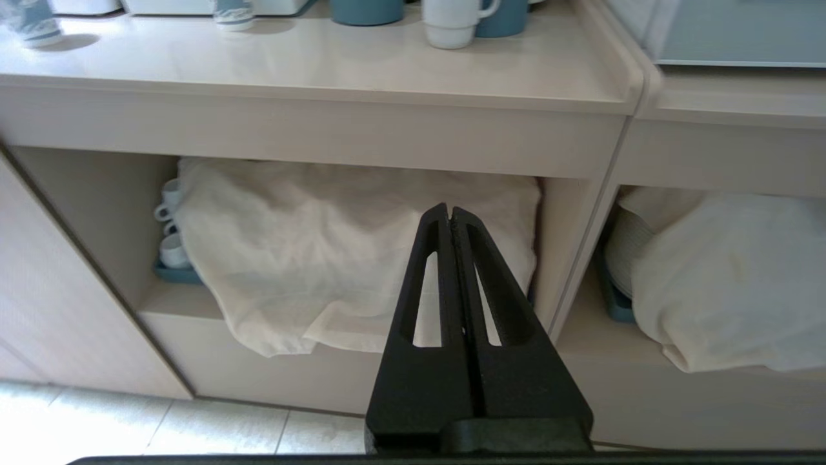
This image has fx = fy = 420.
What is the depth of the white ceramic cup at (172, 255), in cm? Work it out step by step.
True size ≈ 7.1 cm
Edges: (166, 236), (177, 268)
Apparent size = √((177 - 166)² + (268 - 236)²) = 34 px
Distance = focal length · true size / apparent size = 420 · 7.1 / 34 = 87.7 cm
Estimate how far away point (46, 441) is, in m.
1.06
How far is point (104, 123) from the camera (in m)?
0.54
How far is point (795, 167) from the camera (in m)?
0.47
